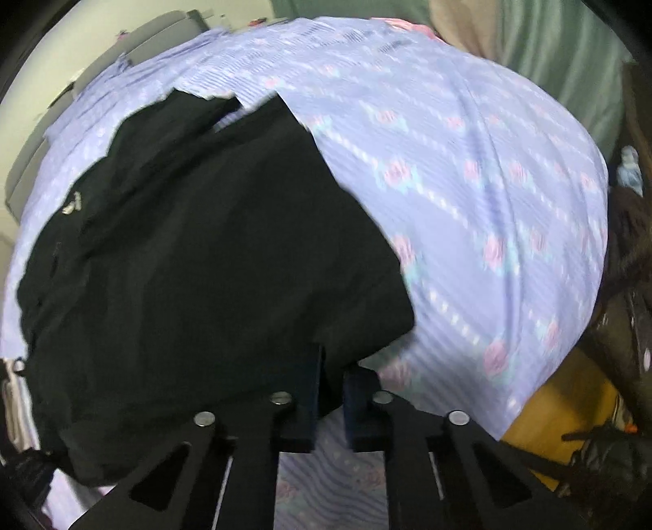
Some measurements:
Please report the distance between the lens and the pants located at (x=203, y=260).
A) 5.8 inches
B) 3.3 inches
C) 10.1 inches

A

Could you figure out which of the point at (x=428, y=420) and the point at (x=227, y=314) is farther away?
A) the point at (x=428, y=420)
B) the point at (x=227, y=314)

B

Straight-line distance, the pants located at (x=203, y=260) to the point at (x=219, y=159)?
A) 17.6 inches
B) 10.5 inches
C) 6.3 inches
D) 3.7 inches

D

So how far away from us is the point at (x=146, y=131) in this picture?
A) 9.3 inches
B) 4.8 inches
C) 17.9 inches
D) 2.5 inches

A

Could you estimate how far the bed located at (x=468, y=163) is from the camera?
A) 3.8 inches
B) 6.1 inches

B

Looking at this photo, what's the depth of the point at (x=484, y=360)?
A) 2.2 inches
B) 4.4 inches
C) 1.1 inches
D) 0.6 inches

B

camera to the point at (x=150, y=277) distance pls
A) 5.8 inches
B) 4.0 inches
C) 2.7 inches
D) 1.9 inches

A

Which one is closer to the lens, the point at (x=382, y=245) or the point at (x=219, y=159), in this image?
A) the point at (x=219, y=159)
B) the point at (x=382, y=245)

B

